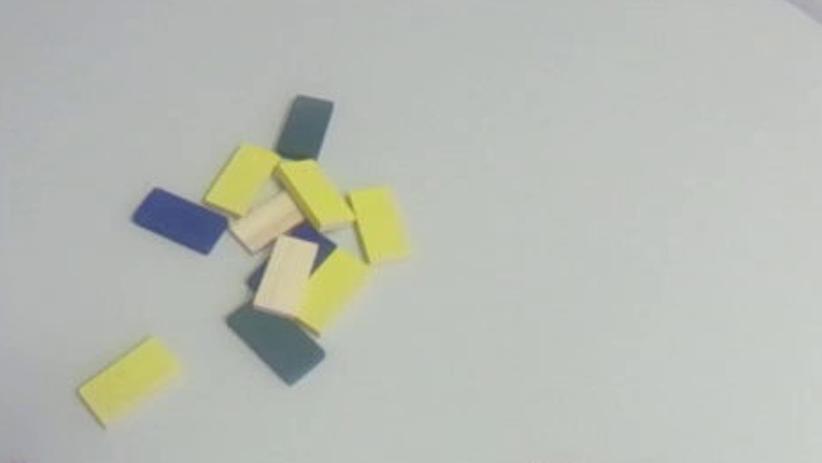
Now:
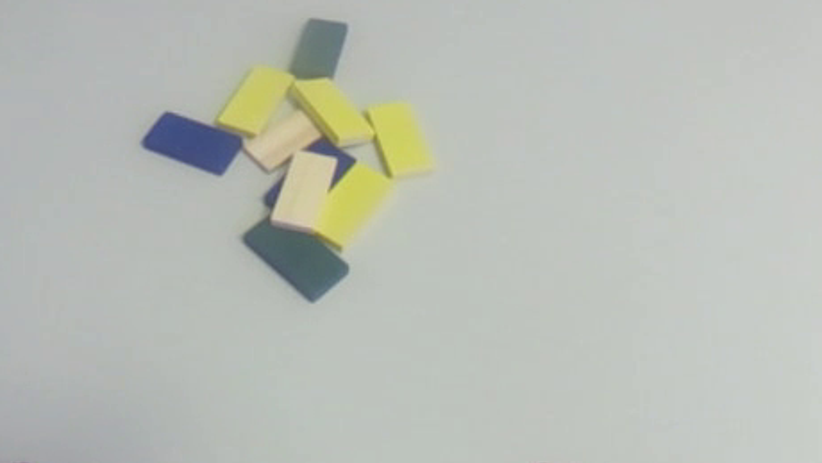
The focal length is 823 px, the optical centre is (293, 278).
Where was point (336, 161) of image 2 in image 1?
[317, 247]
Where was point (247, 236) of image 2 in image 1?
[230, 318]
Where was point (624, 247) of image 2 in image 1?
[587, 337]
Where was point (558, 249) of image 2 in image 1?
[524, 338]
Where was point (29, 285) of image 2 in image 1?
[22, 356]
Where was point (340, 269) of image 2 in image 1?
[317, 354]
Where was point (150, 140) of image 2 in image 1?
[140, 215]
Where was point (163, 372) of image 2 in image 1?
[148, 448]
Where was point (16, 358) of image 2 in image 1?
[10, 427]
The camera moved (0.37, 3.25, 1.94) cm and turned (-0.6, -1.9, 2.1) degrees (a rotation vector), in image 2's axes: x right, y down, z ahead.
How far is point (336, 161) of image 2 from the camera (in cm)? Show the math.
In image 1: (317, 247)
Lens distortion: small
With the camera's turn undone = (317, 247) rotated by (0.6, 1.9, -2.1) degrees = (343, 237)
Shift in y = 237 − 161 = 76 px
Pixels from centre = 237 − 278 = -41 px
Depth = (focal length × move down − pixels from centre × move ahead) ÷ shift = (823 × 3.25 − (-41) × 1.94) ÷ 76 = (2674.75 − (-79.54)) ÷ 76 = 2754.29 ÷ 76 = 36.2 cm
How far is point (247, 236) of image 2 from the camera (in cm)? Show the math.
In image 1: (230, 318)
Lens distortion: small
With the camera's turn undone = (230, 318) rotated by (0.6, 1.9, -2.1) degrees = (259, 311)
Shift in y = 311 − 236 = 75 px
Pixels from centre = 311 − 278 = 33 px
Depth = (focal length × move down − pixels from centre × move ahead) ÷ shift = (823 × 3.25 − 33 × 1.94) ÷ 75 = (2674.75 − 64.02) ÷ 75 = 2610.73 ÷ 75 = 34.8 cm
